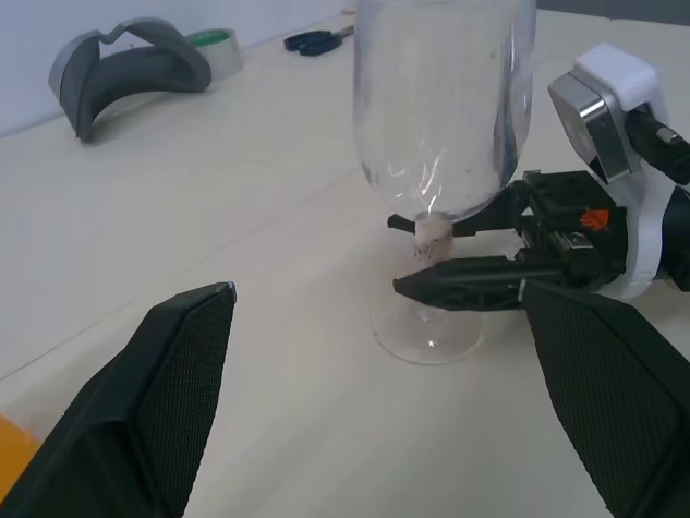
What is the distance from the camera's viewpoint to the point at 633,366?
0.212 feet

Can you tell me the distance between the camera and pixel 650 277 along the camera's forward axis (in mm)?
189

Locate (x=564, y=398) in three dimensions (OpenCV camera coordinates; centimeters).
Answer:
(4.3, 2.8, 8.4)

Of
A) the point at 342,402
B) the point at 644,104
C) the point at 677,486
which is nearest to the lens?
the point at 677,486

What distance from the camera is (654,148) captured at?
15.1cm

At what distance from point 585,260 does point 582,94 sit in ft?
0.225

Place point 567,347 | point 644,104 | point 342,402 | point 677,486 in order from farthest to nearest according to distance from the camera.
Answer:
1. point 342,402
2. point 644,104
3. point 567,347
4. point 677,486

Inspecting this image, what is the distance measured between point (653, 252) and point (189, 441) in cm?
19.9

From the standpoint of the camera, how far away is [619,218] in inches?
7.55

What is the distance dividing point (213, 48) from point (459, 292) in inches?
22.40

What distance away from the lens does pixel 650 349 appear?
0.066 metres

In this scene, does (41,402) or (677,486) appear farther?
(41,402)

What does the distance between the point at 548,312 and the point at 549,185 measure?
15.4 cm

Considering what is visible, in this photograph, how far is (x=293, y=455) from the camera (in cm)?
20.7

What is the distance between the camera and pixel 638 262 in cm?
18.6

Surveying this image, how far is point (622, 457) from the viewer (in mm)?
67

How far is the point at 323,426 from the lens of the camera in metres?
0.217

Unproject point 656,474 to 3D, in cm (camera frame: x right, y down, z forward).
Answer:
(4.5, 3.1, 6.1)

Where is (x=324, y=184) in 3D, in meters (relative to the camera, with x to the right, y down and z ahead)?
(-0.018, -0.065, 0.376)

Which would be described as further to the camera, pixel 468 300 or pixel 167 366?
pixel 468 300

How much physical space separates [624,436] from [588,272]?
0.439ft

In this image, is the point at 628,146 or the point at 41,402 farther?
the point at 41,402
